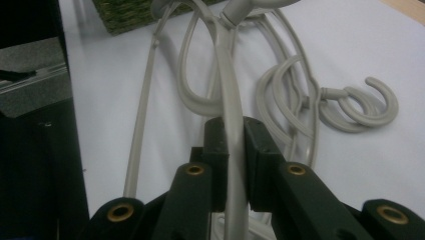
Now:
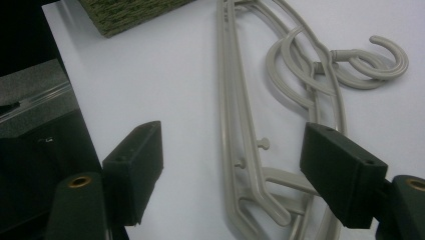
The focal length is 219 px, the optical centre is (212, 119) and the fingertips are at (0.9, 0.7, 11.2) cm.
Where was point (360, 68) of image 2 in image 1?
[347, 110]
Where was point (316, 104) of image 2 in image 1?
[293, 141]
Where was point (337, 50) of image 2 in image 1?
[328, 88]
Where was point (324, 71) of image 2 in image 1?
[309, 108]
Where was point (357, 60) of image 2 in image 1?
[346, 101]
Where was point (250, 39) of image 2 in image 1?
[248, 58]
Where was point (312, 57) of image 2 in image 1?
[304, 89]
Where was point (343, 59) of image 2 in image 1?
[332, 98]
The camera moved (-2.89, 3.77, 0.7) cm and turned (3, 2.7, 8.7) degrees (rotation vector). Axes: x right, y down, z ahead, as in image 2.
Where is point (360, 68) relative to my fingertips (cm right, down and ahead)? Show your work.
In image 1: (347, 110)
Lens distortion: small
With the camera's turn undone = (347, 110) rotated by (-3, -2.7, -8.7) degrees = (331, 103)
Parallax in y = 103 − 68 = 35 px
Pixels from centre = 103 − 119 = -16 px
Depth = (focal length × move down − pixels from centre × move ahead) / parallax = (219 × 3.77 − (-16) × 0.7) / 35 = (825.63 − (-11.2)) / 35 = 836.83 / 35 = 23.9 cm
Right of the camera ≈ 16.4 cm
Down from the camera ≈ -5.7 cm
Offset = (right, down, depth) − fingertips = (16.4, -5.7, 23.9) − (0.9, 0.7, 11.2) = (15.5, -6.4, 12.7) cm
Is that point where the fingertips would close? no
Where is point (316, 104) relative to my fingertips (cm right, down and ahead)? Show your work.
In image 1: (293, 141)
Lens distortion: small
With the camera's turn undone = (293, 141) rotated by (-3, -2.7, -8.7) degrees = (285, 141)
Parallax in y = 141 − 104 = 37 px
Pixels from centre = 141 − 119 = 22 px
Depth = (focal length × move down − pixels from centre × move ahead) / parallax = (219 × 3.77 − 22 × 0.7) / 37 = (825.63 − 15.4) / 37 = 810.23 / 37 = 21.9 cm
Right of the camera = (x − centre x) × depth / focal length = (316 − 212) × 21.9 / 219 = 10.4 cm
Down from the camera = (y − centre y) × depth / focal length = (104 − 119) × 21.9 / 219 = -1.5 cm
Offset = (right, down, depth) − fingertips = (10.4, -1.5, 21.9) − (0.9, 0.7, 11.2) = (9.5, -2.2, 10.7) cm
Is that point where the fingertips would close? no
